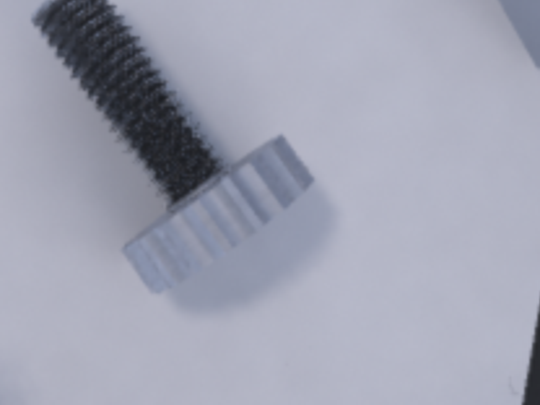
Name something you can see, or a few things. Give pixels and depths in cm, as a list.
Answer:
- bolt [167, 144]: 19.4 cm

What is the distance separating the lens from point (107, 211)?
0.707 feet

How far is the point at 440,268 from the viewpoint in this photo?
8.98 inches

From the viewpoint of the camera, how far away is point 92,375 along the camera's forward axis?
214 millimetres

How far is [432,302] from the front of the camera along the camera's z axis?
0.747 feet

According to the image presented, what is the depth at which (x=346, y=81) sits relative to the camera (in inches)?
8.87
